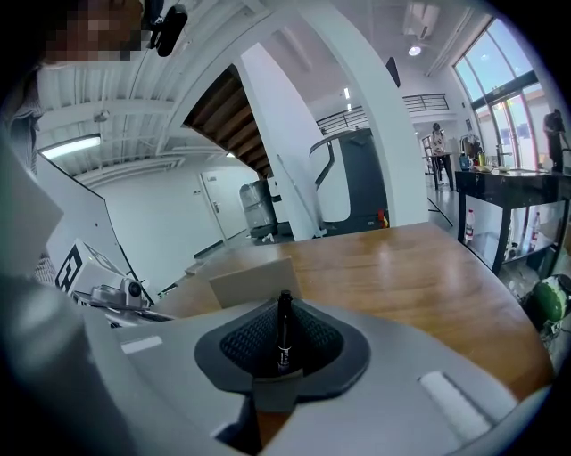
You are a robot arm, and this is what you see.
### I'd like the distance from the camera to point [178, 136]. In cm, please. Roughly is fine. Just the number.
172

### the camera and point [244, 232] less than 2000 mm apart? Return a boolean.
false

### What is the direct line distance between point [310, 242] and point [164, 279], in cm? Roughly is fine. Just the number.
323

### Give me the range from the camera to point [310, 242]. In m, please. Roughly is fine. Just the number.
0.53

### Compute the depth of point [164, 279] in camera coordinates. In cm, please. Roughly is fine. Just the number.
215

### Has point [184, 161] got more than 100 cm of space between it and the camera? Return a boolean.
true

